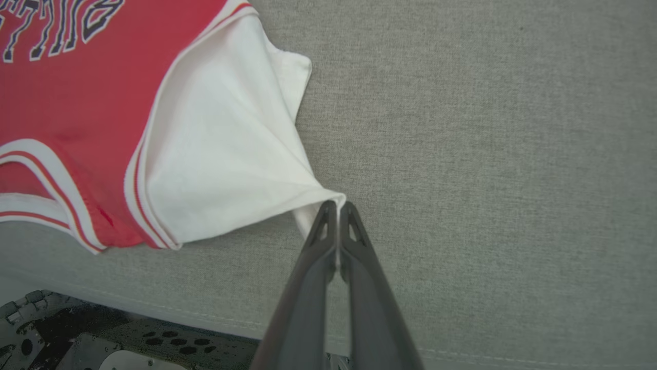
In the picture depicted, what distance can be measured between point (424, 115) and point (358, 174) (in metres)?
0.05

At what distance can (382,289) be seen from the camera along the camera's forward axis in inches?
2.57

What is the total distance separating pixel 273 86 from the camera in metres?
0.13

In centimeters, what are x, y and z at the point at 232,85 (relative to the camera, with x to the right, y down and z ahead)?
(-5.1, -5.3, 13.1)

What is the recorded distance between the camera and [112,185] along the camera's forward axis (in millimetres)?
134

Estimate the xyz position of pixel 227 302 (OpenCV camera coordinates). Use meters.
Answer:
(-0.059, 0.069, 0.146)

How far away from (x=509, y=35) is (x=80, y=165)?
10.64 inches

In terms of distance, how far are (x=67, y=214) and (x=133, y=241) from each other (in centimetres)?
4.3

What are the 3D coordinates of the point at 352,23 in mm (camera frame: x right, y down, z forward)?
(15, -100, 154)

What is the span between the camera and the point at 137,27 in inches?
5.87

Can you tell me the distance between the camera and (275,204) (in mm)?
123

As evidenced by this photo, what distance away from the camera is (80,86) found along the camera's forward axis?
0.15m

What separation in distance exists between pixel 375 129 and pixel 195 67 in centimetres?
10.6

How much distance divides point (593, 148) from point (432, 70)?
3.98 inches

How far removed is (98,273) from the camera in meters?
0.16

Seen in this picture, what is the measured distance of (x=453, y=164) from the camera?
0.465 ft

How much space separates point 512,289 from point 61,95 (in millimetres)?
296

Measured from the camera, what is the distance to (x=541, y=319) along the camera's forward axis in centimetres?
13.4
